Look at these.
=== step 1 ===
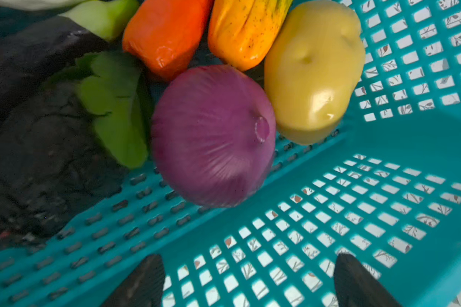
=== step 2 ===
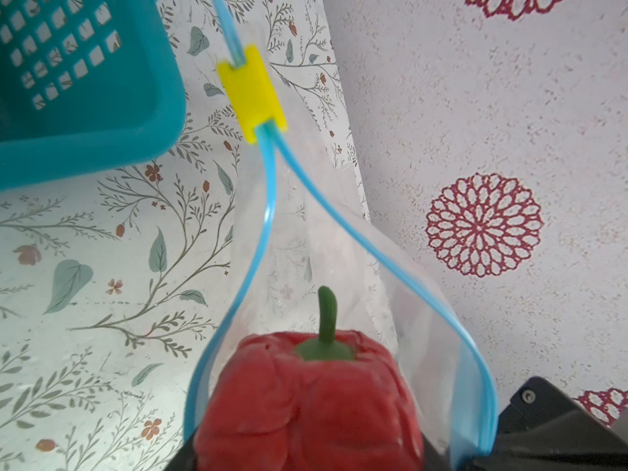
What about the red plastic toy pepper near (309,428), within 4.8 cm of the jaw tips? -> Yes
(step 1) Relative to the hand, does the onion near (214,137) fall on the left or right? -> Left
